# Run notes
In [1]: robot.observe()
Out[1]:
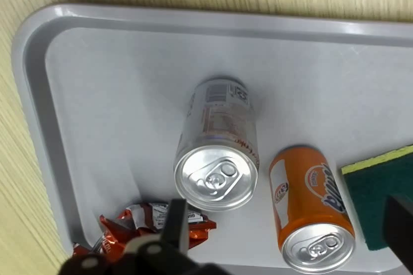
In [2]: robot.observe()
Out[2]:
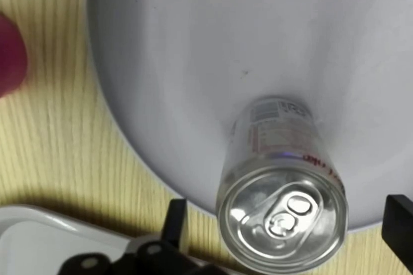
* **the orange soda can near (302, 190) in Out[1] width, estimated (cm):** 5.2
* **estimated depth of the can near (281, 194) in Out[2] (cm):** 14.6
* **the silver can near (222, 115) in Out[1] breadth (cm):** 5.2
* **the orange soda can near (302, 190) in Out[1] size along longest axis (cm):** 11.1
